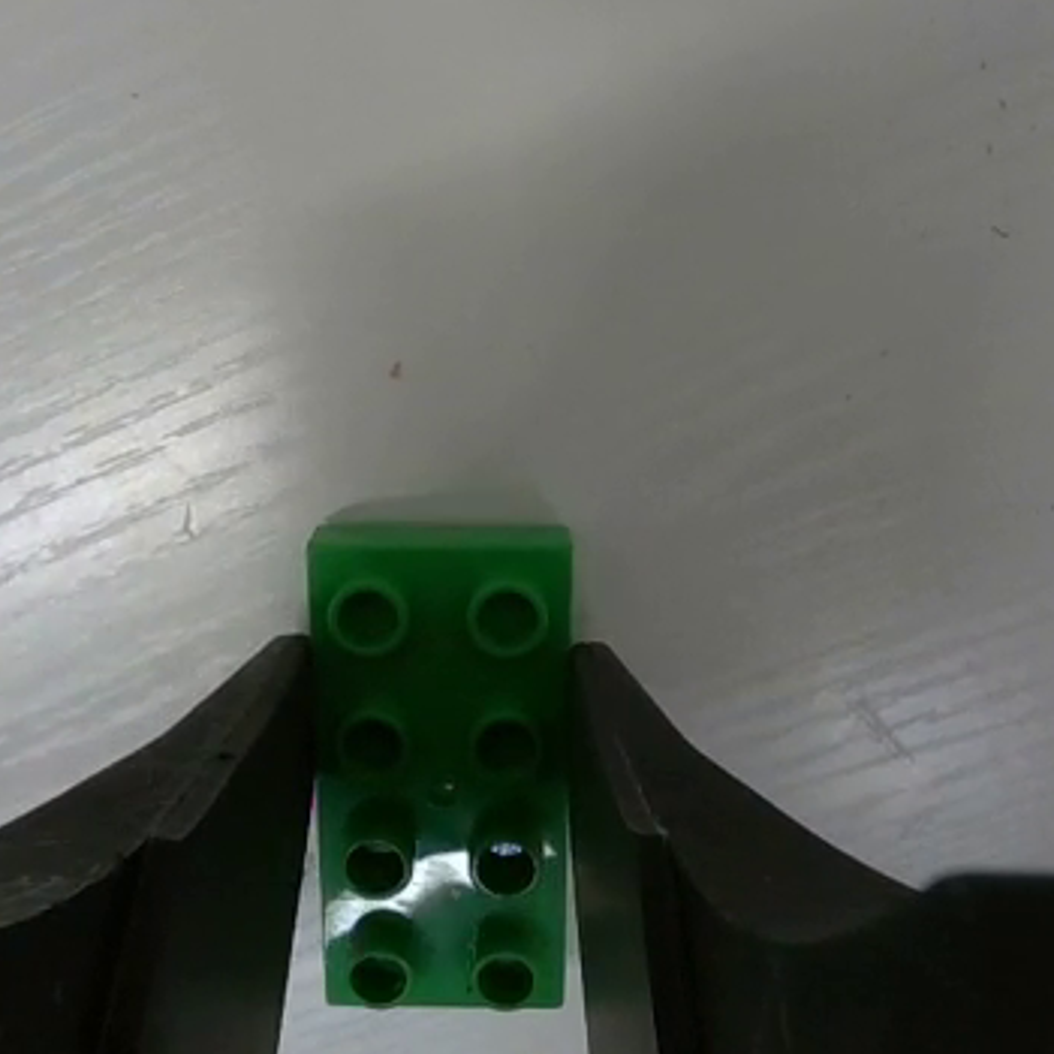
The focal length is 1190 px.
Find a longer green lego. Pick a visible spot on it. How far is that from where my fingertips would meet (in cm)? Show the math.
Where the fingertips would meet: pixel (441, 670), depth ≈ 14.9 cm
Longer green lego: pixel (444, 624), depth ≈ 13.7 cm
Ahead = object depth - fingertip depth = 13.7 - 14.9 = -1.2 cm
Right of the fingertips ≈ 0.1 cm
Down from the fingertips ≈ -0.7 cm
Total distance = √(ahead² + right² + down²) = √((-1.2)² + 0.1² + (-0.7)²) = 1.4 cm
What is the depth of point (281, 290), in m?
0.138
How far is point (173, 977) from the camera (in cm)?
8.1
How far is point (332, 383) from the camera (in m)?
0.141
